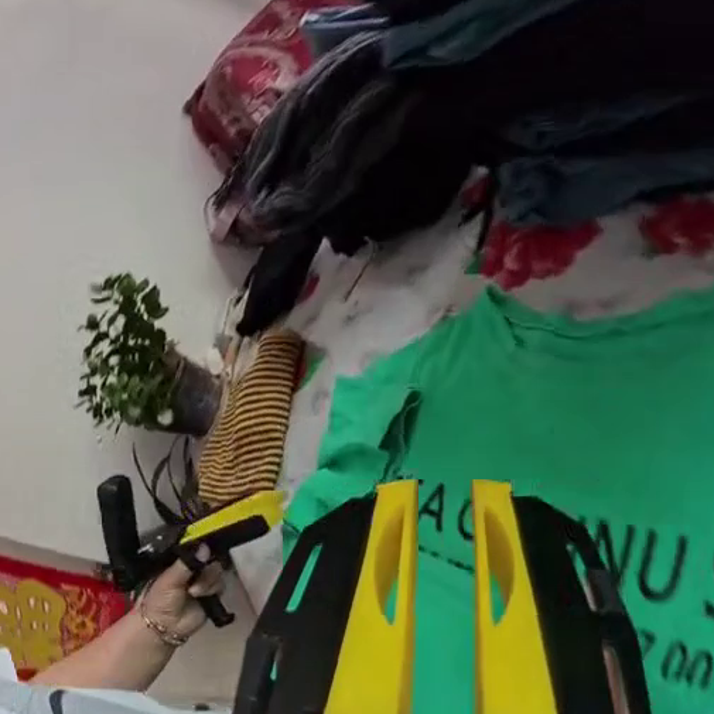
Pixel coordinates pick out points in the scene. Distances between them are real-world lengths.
> What's the straight distance from pixel (577, 617) over to pixel (147, 505)?
134.4 cm.
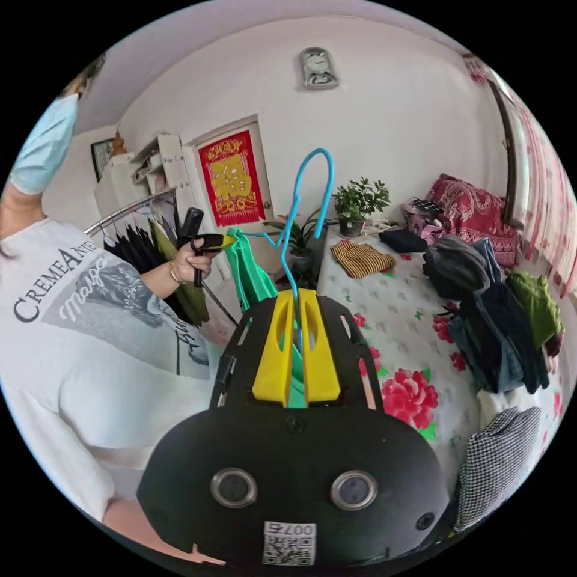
> What's the straight distance from pixel (335, 354) over to pixel (375, 349)?
37.8 cm.
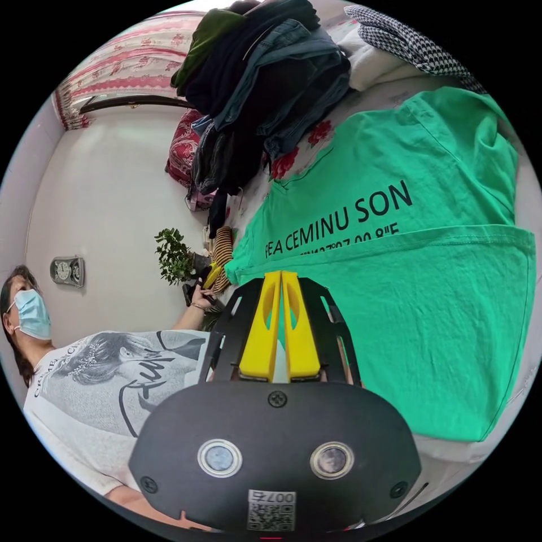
> What's the straight distance from pixel (408, 344) over to pixel (135, 328)?
177.5 cm.
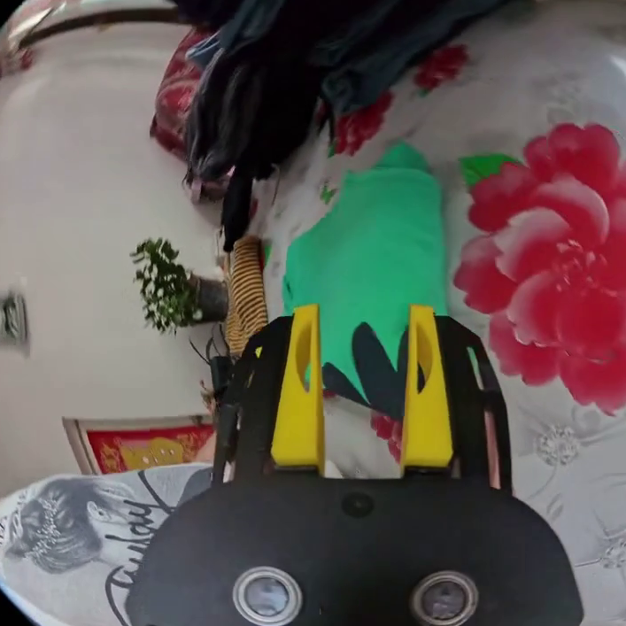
> What's the straight distance from pixel (571, 267) over to pixel (326, 134)?
43.5 cm.
